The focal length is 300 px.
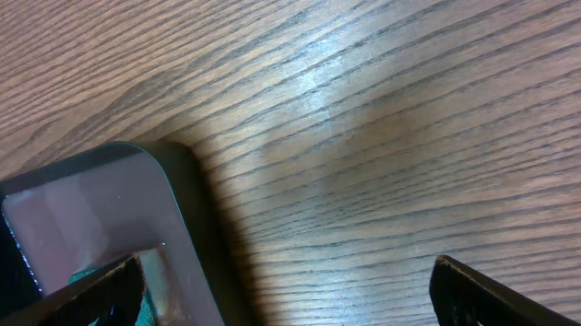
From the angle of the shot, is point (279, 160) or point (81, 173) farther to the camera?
point (81, 173)

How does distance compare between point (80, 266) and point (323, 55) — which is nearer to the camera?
point (323, 55)

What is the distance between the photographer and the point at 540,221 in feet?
0.52

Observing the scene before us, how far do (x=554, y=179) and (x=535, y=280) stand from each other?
59 millimetres

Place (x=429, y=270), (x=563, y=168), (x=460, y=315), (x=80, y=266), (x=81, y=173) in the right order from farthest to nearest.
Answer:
1. (x=80, y=266)
2. (x=81, y=173)
3. (x=429, y=270)
4. (x=563, y=168)
5. (x=460, y=315)

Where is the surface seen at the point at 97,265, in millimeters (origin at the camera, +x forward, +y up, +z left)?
(221, -77, 145)

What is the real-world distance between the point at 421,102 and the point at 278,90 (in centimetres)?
7.6

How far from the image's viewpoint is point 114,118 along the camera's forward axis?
19.2cm

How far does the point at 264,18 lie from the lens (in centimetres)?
16.0

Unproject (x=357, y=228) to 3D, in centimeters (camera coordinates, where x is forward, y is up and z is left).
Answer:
(17.8, -3.9, -4.0)

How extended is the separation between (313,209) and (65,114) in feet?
0.58

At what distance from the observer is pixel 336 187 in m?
0.17

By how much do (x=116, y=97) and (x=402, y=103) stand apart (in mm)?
173

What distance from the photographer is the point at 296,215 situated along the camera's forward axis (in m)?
0.18

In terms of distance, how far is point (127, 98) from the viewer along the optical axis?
187 millimetres

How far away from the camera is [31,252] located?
0.23 meters

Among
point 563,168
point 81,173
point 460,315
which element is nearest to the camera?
point 460,315

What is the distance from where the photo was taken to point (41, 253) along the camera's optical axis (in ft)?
0.75

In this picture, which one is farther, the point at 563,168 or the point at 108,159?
the point at 108,159

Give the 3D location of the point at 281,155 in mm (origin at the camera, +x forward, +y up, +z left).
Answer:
(176, 5, 5)

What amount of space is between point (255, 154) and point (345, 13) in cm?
9.1

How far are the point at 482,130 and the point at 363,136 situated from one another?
0.194 feet

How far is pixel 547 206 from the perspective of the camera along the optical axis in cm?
15.6
